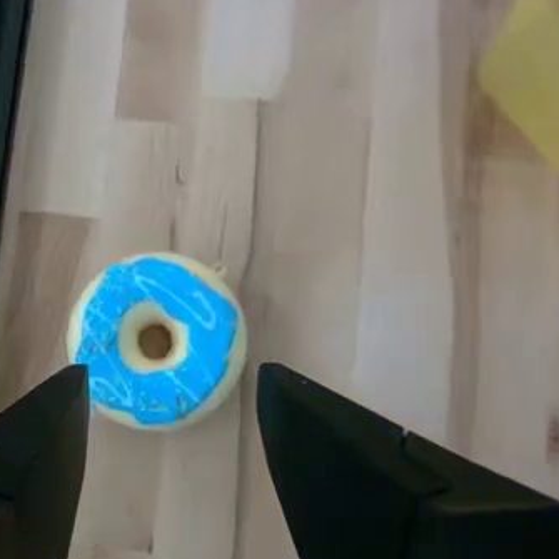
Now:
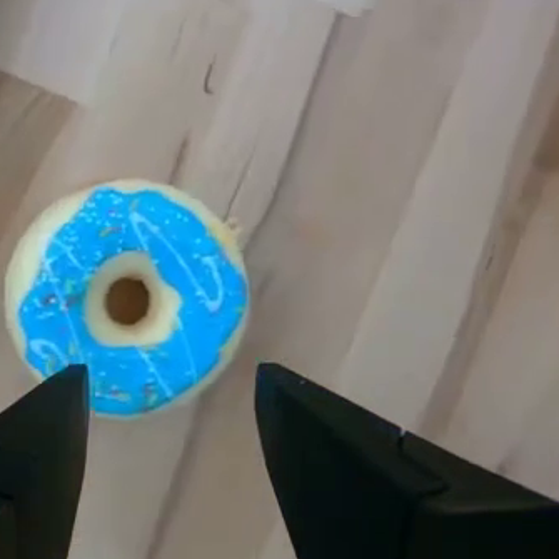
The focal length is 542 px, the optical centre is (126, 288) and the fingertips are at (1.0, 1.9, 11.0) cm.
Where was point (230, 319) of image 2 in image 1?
[226, 332]
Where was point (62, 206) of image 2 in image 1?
[91, 284]
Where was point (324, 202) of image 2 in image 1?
[293, 232]
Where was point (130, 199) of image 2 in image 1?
[132, 266]
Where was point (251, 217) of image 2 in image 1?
[238, 259]
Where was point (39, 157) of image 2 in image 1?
[75, 262]
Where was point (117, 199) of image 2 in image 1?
[124, 269]
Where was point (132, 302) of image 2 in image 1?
[162, 343]
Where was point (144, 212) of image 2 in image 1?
[143, 273]
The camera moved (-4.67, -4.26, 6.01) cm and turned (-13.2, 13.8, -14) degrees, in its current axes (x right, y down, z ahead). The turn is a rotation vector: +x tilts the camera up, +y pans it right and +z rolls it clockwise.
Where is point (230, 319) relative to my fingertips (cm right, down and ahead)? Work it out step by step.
Match in image 1: (226, 332)
Lens distortion: small
With the camera's turn undone = (226, 332) rotated by (13.2, -13.8, 14) degrees = (97, 214)
Disparity in x = 97 - 230 = -133 px
Pixels from centre = 97 - 126 = -29 px
Depth = (focal length × move right - pixels from centre × move ahead) / disparity = (542 × (-4.67) - (-29) × 6.01) / (-133) = (-2531.14 - (-174.29)) / (-133) = -2356.85 / (-133) = 17.7 cm
Right of the camera = (x - centre x) × depth / focal length = (230 - 126) × 17.7 / 542 = 3.4 cm
Down from the camera = (y - centre y) × depth / focal length = (319 - 288) × 17.7 / 542 = 1.0 cm
From the fingertips = (right, down, depth) - fingertips = (3.4, 1.0, 17.7) - (1.0, 1.9, 11.0) = (2.4, -0.9, 6.7) cm
Between the fingers? no
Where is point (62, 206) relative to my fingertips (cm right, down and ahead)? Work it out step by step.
Match in image 1: (91, 284)
Lens distortion: small
With the camera's turn undone = (91, 284) rotated by (13.2, -13.8, 14) degrees = (-29, 128)
Disparity in x = -29 - 62 = -91 px
Pixels from centre = -29 - 126 = -155 px
Depth = (focal length × move right - pixels from centre × move ahead) / disparity = (542 × (-4.67) - (-155) × 6.01) / (-91) = (-2531.14 - (-931.55)) / (-91) = -1599.59 / (-91) = 17.6 cm
Right of the camera = (x - centre x) × depth / focal length = (62 - 126) × 17.6 / 542 = -2.1 cm
Down from the camera = (y - centre y) × depth / focal length = (206 - 288) × 17.6 / 542 = -2.7 cm
From the fingertips = (right, down, depth) - fingertips = (-2.1, -2.7, 17.6) - (1.0, 1.9, 11.0) = (-3.1, -4.6, 6.6) cm
Between the fingers? no
